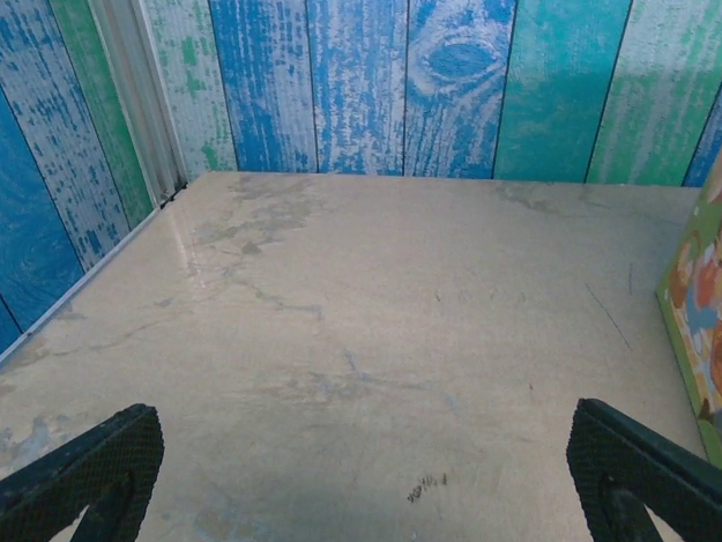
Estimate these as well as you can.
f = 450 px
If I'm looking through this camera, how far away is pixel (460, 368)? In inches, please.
10.3 in

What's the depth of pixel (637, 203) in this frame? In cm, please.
41.3 cm

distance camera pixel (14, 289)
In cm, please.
34.5 cm

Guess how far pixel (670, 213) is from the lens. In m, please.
0.397 m

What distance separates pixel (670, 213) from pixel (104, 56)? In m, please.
0.542 m

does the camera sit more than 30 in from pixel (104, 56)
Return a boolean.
false

